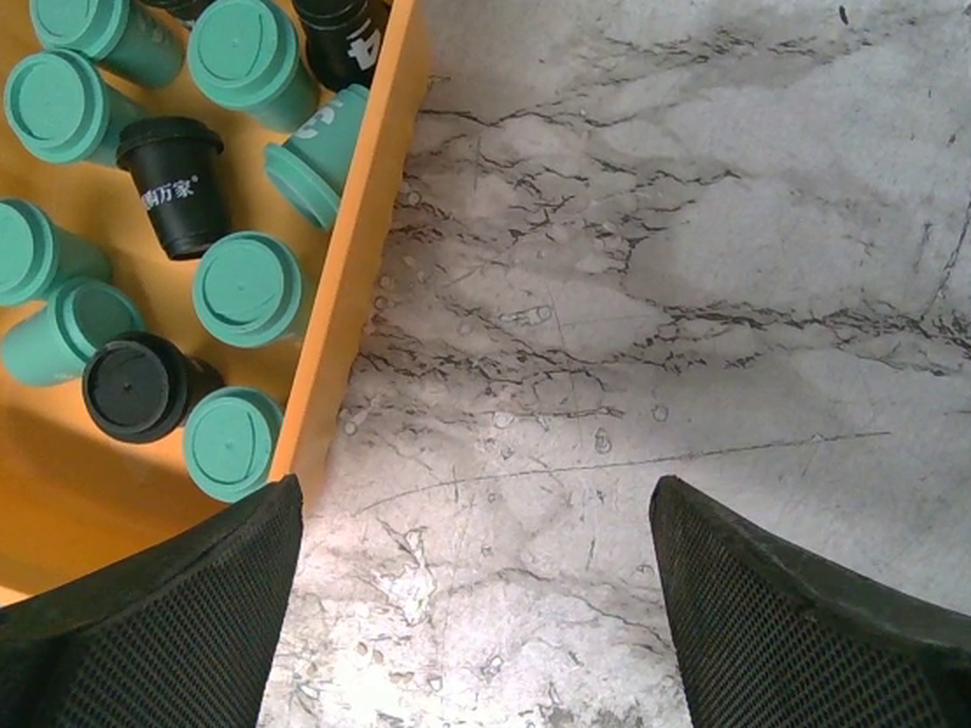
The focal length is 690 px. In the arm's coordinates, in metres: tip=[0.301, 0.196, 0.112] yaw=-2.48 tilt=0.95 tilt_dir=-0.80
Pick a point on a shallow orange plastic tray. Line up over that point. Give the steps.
Shallow orange plastic tray: pixel (37, 501)
Going straight down, the gripper lands at: (512, 484)
Error right in the image ≈ -0.179 m
Error up in the image ≈ -0.007 m
Image right, in the arm's axes = (cos(yaw), sin(yaw)) = (cos(-2.48), sin(-2.48)) = (-0.789, -0.614)
Image up, in the arm's axes = (-sin(yaw), cos(yaw)) = (0.614, -0.789)
Move = error right × image right + error up × image up = -0.179 × (-0.789, -0.614) + (-0.007) × (0.614, -0.789) = (0.137, 0.115) m
Target = tip + move = (0.301, 0.196) + (0.137, 0.115) = (0.438, 0.311) m
Distance to move = √(0.137² + 0.115²) = 0.179 m
Lined up to begin with (within 0.02 m)? 0.179 ≥ 0.02, so no
